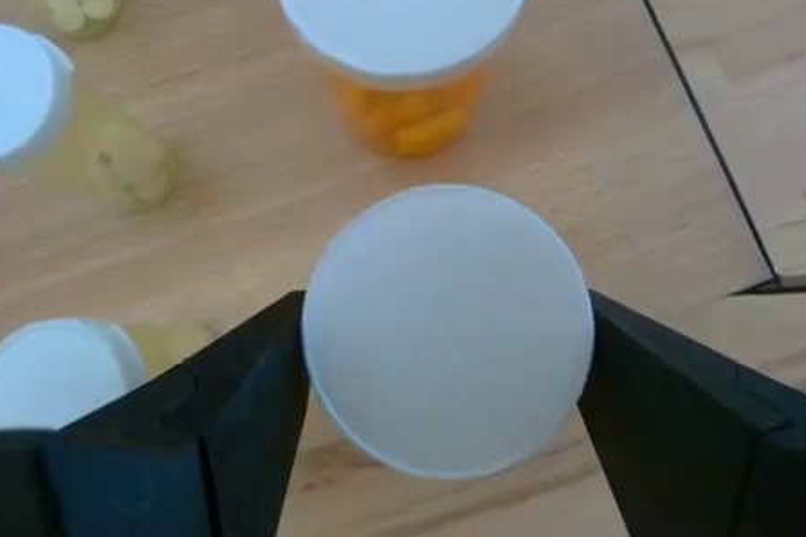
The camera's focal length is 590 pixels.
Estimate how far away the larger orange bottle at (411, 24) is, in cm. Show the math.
Real size ≈ 4.1 cm
Endpoints: (291, 24), (514, 24)
Size in the image = 514 − 291 = 223 px
Depth = focal length × real size ÷ size in the image = 590 × 4.1 ÷ 223 = 10.8 cm
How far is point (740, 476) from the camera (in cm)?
6.0
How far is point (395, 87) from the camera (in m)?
0.110
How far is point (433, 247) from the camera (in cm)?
9.2
